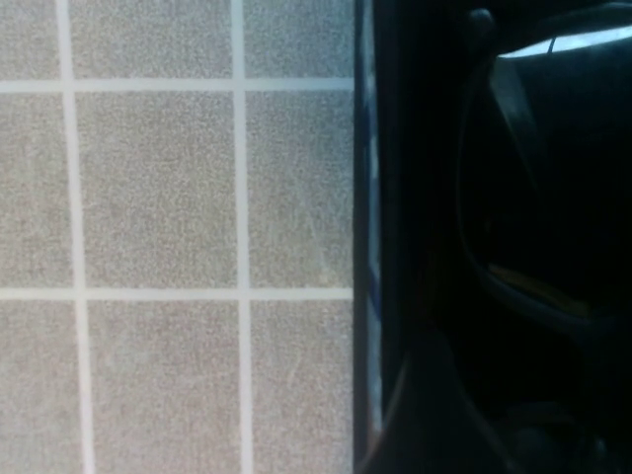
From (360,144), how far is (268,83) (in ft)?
0.081

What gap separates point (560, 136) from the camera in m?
0.125

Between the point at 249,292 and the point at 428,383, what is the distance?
0.072 m

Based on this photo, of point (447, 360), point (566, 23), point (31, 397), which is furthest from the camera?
point (31, 397)

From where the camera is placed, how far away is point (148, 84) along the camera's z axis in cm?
13.4

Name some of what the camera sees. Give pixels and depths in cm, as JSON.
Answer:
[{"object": "dark lens", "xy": [538, 189], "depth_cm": 12.6}, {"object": "case wall", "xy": [363, 198], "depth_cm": 13.5}]

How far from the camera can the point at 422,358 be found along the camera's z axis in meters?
0.084

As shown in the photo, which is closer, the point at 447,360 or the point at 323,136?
the point at 447,360

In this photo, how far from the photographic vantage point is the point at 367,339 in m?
0.138

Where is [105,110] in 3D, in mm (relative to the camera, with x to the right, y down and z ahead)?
(-46, -30, 135)

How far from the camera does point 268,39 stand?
0.432 ft

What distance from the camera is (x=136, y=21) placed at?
0.436ft

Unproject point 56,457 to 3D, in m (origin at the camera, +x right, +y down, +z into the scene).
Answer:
(-0.061, 0.052, 0.145)

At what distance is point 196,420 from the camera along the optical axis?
0.468 feet

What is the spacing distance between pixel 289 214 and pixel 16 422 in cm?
8.3

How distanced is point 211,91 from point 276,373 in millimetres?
67

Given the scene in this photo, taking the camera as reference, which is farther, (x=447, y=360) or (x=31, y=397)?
(x=31, y=397)

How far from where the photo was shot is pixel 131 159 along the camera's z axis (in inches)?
5.37
